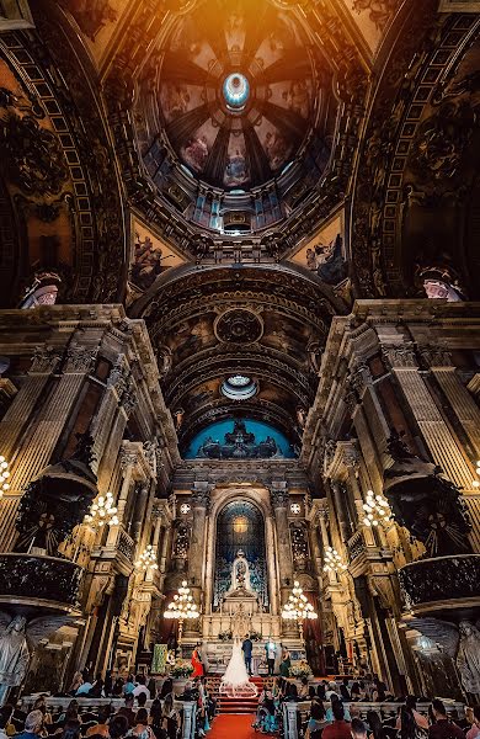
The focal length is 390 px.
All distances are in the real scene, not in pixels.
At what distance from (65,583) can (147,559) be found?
8812 mm

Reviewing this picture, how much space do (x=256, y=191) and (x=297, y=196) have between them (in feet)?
10.2

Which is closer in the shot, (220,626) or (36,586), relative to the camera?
(36,586)

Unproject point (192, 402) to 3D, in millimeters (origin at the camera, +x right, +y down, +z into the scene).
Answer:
(-2941, 2024, 24172)

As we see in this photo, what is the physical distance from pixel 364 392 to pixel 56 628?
10.1m

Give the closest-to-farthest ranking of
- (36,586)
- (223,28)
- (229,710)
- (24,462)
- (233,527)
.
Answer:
(36,586) < (24,462) < (229,710) < (223,28) < (233,527)

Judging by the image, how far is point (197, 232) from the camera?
17141 mm

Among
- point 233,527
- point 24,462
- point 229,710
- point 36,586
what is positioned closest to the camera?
point 36,586

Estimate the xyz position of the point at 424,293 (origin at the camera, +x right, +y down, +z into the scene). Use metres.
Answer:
(7.00, -2.88, 14.81)

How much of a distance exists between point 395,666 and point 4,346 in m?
15.0

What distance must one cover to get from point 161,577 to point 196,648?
3.32m

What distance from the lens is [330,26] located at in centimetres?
1279

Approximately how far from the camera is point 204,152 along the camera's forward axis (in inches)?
805

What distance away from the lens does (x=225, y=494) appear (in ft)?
75.7

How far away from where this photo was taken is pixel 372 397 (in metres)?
11.8

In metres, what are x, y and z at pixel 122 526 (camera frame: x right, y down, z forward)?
(-3.70, 4.95, 12.27)

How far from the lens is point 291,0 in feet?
42.1

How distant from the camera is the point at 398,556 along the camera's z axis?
10.1m

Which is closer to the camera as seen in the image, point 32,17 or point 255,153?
point 32,17

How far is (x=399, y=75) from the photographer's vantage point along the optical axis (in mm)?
12289

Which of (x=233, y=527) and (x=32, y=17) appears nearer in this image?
(x=32, y=17)

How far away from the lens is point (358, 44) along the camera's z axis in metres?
12.5

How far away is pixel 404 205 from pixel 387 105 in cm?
334
